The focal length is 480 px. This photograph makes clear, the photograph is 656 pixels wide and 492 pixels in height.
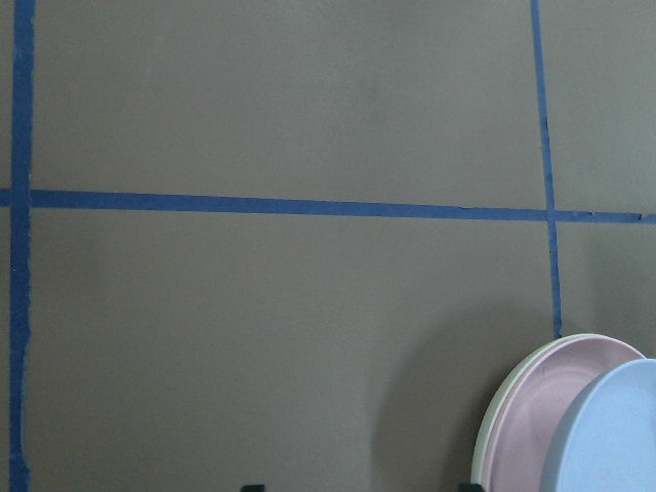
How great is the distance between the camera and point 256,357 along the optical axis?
306 mm

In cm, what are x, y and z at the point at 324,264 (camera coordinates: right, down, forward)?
(-0.3, 1.1, 33.0)

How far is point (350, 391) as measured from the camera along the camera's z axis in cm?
33.1

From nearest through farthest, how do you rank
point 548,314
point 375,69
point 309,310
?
point 309,310
point 375,69
point 548,314

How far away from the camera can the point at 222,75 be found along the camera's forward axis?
0.309 metres

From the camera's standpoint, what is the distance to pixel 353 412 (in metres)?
0.330

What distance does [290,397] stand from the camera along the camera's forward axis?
31.3 cm

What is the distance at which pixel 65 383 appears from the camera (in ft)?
0.854

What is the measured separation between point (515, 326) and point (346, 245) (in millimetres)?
168

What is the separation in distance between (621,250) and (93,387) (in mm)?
464

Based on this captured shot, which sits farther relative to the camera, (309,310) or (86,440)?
(309,310)

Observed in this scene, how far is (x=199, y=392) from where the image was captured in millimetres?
289

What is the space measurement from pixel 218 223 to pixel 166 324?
0.069 metres

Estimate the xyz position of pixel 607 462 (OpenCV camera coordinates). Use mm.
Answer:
(209, 160, 355)

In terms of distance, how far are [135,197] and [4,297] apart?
0.086m

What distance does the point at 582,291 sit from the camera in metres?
0.434

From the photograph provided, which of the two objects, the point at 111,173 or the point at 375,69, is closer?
the point at 111,173

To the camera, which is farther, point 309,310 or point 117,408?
point 309,310

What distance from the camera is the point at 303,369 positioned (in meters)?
0.318

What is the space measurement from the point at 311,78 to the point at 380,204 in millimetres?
102

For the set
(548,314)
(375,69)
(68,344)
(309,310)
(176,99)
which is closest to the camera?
(68,344)

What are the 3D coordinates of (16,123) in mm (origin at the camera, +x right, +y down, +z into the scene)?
(-170, -69, 260)

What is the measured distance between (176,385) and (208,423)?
0.031 m
